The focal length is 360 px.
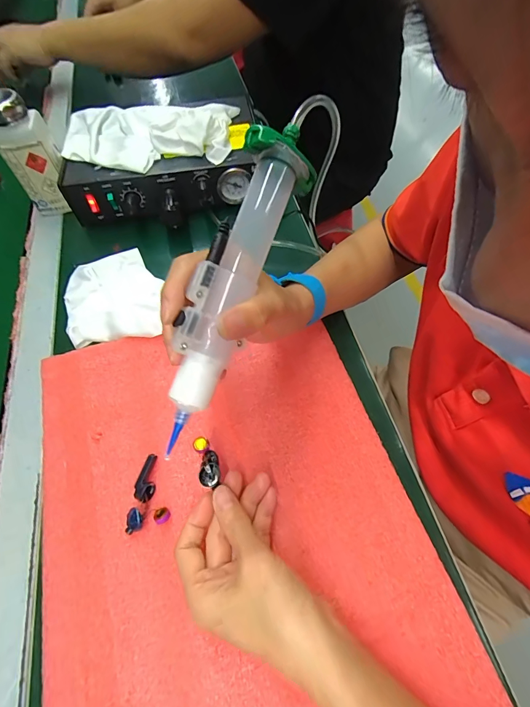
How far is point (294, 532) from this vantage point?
26.3 centimetres

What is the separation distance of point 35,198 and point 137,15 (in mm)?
296

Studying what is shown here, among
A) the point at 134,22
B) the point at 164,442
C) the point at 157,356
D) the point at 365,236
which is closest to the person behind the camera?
the point at 164,442

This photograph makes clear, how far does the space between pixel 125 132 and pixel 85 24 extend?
9.45 inches

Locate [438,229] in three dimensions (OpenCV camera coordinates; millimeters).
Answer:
(140, -100, 291)

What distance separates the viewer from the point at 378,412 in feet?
1.043

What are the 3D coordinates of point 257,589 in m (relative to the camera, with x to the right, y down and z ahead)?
(-0.004, 0.126, 0.192)

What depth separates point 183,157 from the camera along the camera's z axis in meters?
0.412

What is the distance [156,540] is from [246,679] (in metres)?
0.101

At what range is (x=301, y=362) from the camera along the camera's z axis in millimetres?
330

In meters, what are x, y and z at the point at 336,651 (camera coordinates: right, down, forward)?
(0.036, 0.148, 0.178)

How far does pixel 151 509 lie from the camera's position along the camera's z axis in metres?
0.270

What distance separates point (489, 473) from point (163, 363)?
27.5 cm

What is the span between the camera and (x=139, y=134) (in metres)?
0.415

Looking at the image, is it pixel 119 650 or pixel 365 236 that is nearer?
pixel 119 650

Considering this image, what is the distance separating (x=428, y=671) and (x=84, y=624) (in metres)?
0.221

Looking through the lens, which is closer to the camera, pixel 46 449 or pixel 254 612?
pixel 254 612

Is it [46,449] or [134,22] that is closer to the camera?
[46,449]

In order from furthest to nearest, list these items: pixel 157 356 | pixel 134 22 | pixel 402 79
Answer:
pixel 402 79 > pixel 134 22 > pixel 157 356

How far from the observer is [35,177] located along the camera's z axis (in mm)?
409

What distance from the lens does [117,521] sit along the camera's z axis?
0.268 meters

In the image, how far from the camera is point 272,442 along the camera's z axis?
0.971 ft

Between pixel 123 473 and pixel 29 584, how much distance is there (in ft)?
0.309
